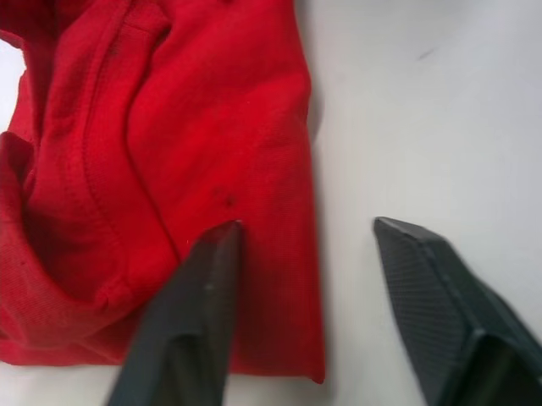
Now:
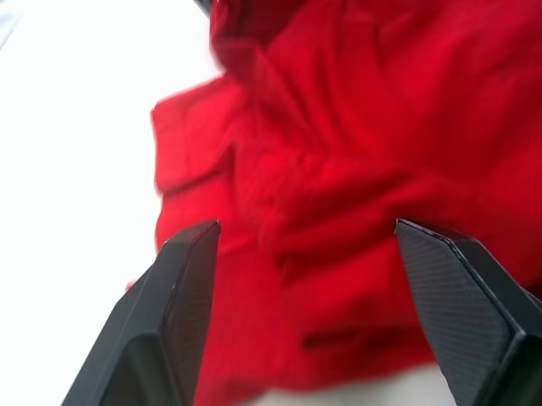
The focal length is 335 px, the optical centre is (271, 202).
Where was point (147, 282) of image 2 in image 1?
on the gripper
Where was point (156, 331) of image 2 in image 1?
on the gripper
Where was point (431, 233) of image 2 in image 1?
on the gripper
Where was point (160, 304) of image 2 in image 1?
on the gripper
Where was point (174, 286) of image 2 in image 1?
on the gripper
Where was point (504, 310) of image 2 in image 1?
on the gripper
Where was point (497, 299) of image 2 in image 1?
on the gripper
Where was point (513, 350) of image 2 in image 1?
on the gripper
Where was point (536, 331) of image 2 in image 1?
on the gripper
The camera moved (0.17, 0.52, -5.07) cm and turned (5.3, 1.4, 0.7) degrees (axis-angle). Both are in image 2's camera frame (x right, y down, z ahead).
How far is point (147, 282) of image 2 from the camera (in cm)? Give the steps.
Match in image 1: it moves with the camera, so can't triangulate
Depth by eye ≈ 6.7 cm
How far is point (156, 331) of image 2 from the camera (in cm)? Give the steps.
Match in image 1: it moves with the camera, so can't triangulate
Depth by eye ≈ 5.6 cm
